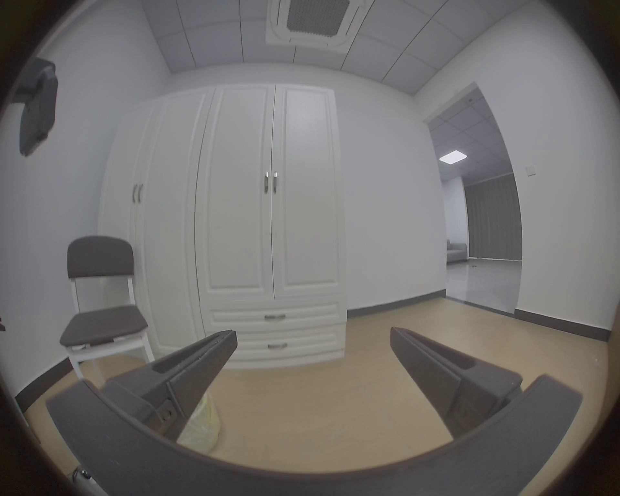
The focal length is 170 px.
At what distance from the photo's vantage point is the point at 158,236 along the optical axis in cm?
70.3

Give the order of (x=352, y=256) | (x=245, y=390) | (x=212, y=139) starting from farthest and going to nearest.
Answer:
(x=352, y=256) > (x=212, y=139) > (x=245, y=390)

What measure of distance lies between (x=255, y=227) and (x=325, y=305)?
55.1 centimetres

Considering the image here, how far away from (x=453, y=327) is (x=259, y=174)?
5.962 feet

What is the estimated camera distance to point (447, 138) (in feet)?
8.43

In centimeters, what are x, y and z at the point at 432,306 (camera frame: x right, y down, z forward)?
(135.9, 65.1, 155.2)

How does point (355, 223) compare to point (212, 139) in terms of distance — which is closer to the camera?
point (212, 139)

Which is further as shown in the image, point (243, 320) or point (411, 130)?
point (411, 130)

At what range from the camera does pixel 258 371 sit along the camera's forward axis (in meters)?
0.81

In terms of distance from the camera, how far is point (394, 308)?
1.64 meters

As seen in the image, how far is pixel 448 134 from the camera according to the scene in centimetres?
245.4

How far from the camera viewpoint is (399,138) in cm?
161.4

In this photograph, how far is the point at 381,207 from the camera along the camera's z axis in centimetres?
155.6

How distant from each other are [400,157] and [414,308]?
168.6cm

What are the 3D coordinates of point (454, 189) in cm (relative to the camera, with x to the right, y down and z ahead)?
(507.1, -204.5, 454.4)

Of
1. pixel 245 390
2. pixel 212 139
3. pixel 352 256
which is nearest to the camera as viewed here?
pixel 245 390

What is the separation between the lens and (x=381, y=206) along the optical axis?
5.104 feet

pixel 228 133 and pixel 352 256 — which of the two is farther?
pixel 352 256

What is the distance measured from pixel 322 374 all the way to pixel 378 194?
5.129 ft

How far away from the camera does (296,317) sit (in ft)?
2.81

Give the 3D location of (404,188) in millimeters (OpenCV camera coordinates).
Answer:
(1032, -646, 1619)

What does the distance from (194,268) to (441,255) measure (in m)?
2.46

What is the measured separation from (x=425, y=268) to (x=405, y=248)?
0.42m
